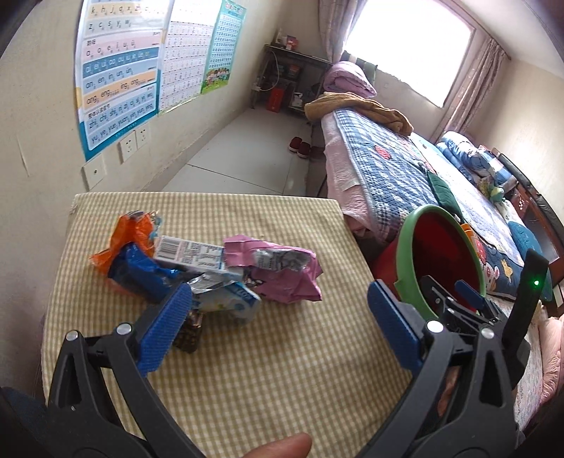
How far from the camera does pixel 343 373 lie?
0.759 feet

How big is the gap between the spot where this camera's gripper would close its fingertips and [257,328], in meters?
0.164

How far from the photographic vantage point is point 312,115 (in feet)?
4.298

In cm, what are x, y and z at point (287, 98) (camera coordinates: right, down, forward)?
(8.2, -137.9, 216.7)

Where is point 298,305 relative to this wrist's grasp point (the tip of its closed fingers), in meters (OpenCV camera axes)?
(0.025, 0.086, 0.162)

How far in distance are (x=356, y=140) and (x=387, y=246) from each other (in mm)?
499

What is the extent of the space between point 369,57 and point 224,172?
2.192 m

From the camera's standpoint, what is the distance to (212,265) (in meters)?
0.240

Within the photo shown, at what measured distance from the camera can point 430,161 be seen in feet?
3.526

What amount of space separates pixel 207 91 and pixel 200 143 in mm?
351

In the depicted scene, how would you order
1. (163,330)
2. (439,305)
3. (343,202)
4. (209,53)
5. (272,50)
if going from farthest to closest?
(272,50)
(209,53)
(343,202)
(439,305)
(163,330)

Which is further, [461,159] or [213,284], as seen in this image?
[461,159]

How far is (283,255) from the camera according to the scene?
277 mm

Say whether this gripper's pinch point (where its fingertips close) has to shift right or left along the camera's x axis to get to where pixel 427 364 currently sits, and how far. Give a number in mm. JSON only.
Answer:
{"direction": "right", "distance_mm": 48}

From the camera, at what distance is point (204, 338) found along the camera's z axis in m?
0.225

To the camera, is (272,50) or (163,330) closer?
(163,330)

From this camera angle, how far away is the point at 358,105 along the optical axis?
120.6 cm

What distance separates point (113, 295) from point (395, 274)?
0.424 meters

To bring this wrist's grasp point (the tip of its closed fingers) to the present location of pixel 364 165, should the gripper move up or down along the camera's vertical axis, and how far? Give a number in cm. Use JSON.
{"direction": "up", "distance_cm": 19.7}

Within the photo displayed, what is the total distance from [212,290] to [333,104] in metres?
1.342

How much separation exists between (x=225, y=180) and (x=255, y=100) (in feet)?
4.433

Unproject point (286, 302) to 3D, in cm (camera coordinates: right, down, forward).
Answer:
(0.8, 11.0, 27.8)

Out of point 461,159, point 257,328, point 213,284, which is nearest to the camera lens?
point 213,284

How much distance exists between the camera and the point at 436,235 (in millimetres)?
391

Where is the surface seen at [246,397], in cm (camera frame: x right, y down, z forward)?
(-3.9, 20.5, 18.7)

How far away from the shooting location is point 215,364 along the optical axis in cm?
20.6

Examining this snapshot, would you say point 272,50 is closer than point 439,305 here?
No
